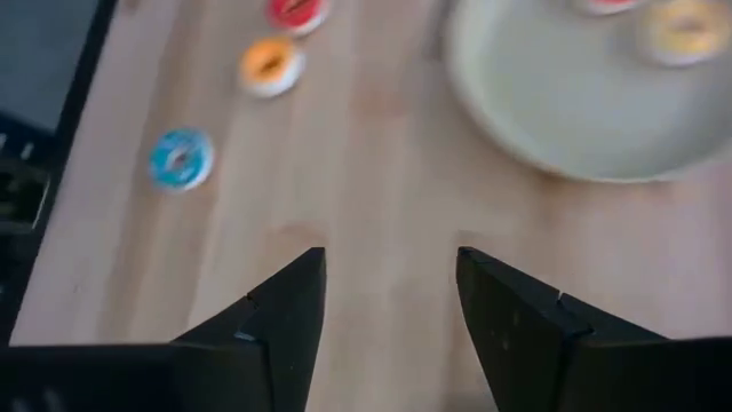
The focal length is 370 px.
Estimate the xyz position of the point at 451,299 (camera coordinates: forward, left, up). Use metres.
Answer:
(0.243, -0.056, -0.060)

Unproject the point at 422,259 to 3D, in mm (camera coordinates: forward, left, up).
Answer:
(251, -39, -35)

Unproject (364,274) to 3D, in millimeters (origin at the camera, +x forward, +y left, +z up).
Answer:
(254, 0, -46)

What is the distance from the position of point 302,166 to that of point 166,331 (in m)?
0.152

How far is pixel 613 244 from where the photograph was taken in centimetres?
23.7

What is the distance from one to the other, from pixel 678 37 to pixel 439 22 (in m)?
0.161

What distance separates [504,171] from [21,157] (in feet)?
1.275

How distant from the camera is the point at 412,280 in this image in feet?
0.817

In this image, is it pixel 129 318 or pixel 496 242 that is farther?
pixel 129 318

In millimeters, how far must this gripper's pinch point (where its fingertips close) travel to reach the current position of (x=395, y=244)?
148

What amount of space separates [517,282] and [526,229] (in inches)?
7.02

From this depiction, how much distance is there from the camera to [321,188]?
0.274 m

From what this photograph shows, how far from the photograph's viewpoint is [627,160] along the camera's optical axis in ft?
0.783

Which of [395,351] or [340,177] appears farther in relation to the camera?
[340,177]

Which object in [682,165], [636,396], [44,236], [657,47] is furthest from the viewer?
[44,236]

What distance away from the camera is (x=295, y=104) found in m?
0.294

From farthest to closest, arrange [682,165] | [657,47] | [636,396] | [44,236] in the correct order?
[44,236], [657,47], [682,165], [636,396]

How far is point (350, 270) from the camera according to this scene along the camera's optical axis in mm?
256

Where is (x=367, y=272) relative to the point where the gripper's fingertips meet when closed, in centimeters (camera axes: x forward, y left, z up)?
(14.5, 0.9, -2.6)

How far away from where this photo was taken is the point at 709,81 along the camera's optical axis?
9.74 inches

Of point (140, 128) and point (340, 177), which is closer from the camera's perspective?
point (340, 177)

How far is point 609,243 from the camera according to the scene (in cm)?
23.8

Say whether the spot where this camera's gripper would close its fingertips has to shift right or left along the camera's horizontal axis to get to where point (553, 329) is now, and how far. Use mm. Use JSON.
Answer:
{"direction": "right", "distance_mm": 23}

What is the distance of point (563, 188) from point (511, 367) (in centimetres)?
20.3

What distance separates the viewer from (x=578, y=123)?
0.839 ft

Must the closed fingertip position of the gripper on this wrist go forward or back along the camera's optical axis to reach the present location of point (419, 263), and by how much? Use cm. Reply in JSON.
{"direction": "forward", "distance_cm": 14.2}

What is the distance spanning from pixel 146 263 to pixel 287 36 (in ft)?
0.699
